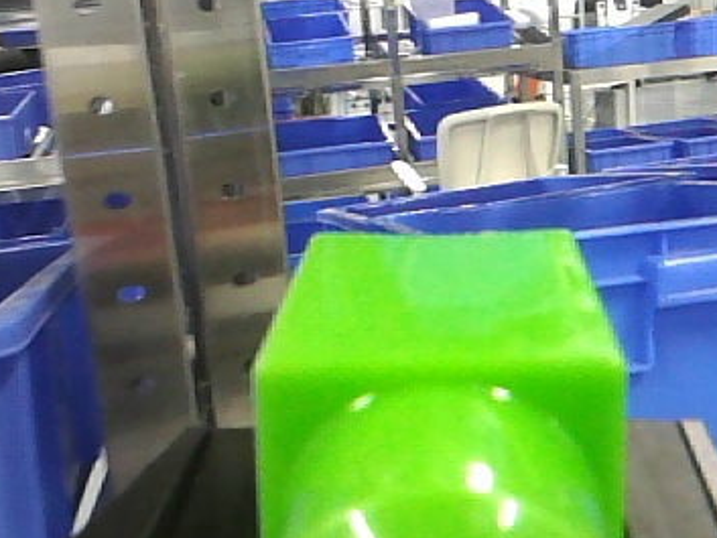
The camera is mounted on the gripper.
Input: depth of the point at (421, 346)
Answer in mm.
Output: 87 millimetres.
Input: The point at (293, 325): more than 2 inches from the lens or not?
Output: Yes.
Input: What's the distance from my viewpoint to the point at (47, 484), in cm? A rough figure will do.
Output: 50 centimetres.
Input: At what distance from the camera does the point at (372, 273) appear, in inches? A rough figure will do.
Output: 4 inches.
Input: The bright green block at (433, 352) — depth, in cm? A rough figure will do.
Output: 9 centimetres.
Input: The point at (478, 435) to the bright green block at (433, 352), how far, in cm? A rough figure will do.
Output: 1 centimetre.
